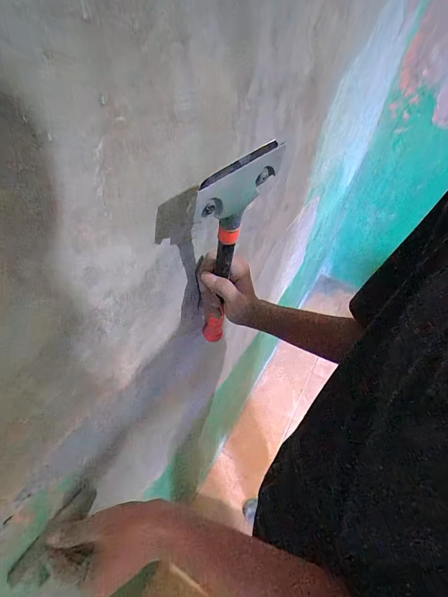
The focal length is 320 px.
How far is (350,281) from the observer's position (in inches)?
87.22

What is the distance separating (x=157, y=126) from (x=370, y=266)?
2.226 meters

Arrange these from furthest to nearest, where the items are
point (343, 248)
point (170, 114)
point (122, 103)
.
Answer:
point (343, 248), point (170, 114), point (122, 103)

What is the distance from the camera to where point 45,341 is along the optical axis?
0.234m

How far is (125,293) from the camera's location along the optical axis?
0.295 meters

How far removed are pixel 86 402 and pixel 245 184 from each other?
26.0cm

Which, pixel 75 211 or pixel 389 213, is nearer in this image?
pixel 75 211

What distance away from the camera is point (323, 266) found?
6.741 feet

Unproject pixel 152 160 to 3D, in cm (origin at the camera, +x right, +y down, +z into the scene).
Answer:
(-5.7, -10.9, 25.6)

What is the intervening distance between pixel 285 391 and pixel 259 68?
5.069ft

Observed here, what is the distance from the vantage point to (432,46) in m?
1.197

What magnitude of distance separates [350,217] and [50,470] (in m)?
1.803

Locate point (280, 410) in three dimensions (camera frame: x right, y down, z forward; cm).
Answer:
(28.2, 56.0, 160.9)

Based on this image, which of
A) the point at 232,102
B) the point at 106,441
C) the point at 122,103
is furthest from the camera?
the point at 106,441

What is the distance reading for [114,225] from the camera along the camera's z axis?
24.5cm

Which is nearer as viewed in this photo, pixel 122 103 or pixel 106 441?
pixel 122 103

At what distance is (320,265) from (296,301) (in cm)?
28.3

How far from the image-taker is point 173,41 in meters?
0.207

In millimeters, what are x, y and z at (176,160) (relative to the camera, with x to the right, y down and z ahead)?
(-42, -120, 282)

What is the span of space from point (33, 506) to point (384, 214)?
185.5cm

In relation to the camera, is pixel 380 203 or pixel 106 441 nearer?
pixel 106 441

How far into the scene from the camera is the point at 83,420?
33.0 centimetres

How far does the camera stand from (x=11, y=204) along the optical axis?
176mm
